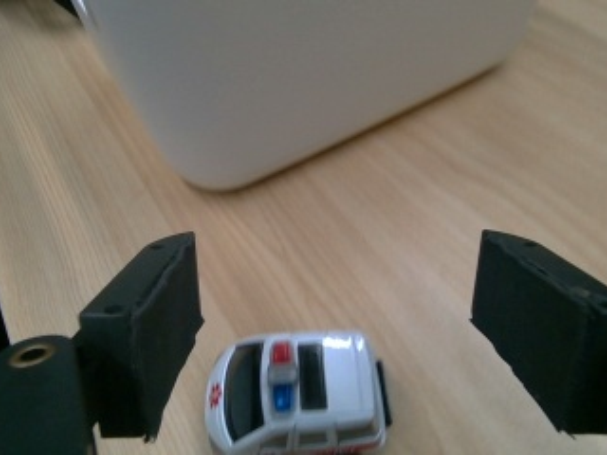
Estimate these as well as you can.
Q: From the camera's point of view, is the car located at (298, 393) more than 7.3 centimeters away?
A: Yes.
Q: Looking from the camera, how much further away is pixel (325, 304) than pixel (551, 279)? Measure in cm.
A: 10.8 centimeters.
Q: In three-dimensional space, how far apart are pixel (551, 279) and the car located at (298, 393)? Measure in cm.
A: 7.9 centimeters.
